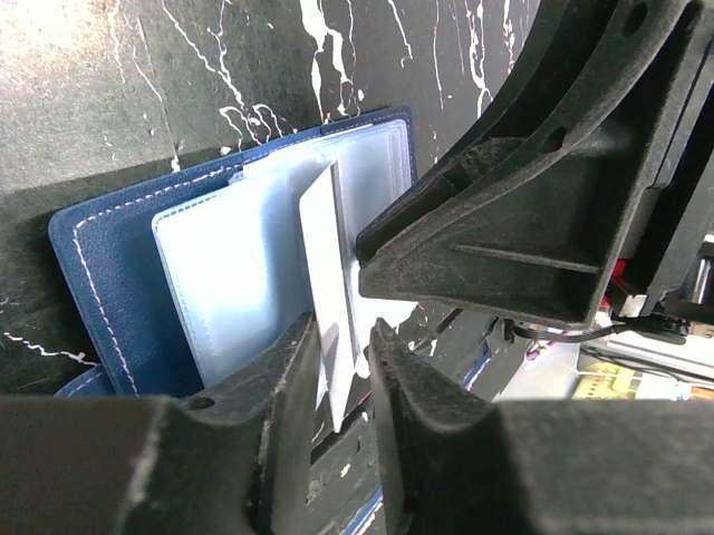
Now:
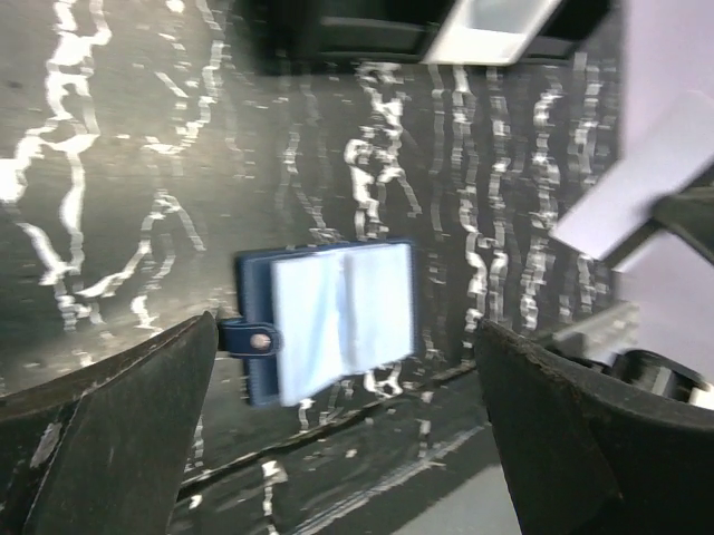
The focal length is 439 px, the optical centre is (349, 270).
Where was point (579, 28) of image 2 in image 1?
out of view
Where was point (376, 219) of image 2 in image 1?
[345, 74]
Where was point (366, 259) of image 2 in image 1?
[340, 161]
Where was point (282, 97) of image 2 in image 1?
out of view
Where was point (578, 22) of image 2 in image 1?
out of view
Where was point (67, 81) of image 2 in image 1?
out of view
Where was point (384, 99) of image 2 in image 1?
out of view
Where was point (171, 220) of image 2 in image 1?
out of view
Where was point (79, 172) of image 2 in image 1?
out of view
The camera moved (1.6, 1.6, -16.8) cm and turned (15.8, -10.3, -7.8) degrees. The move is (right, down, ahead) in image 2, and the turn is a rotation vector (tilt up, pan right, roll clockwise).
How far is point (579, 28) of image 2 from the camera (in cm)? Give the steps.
Same point in image 1: out of view, so can't triangulate
Depth ≈ 44.7 cm
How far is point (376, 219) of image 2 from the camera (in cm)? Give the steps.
Same point in image 1: (345, 74)
Lens distortion: small
With the camera's turn undone = (345, 74) rotated by (-15.8, 10.3, 7.8) degrees = (439, 210)
Disparity in x = 439 − 376 = 63 px
Pixels from centre = 439 − 349 = 90 px
Depth = (focal length × move right − pixels from centre × move ahead) / disparity = (439 × 1.6 − 90 × (-16.8)) / 63 = (702.4 − (-1512)) / 63 = 2214.4 / 63 = 35.1 cm
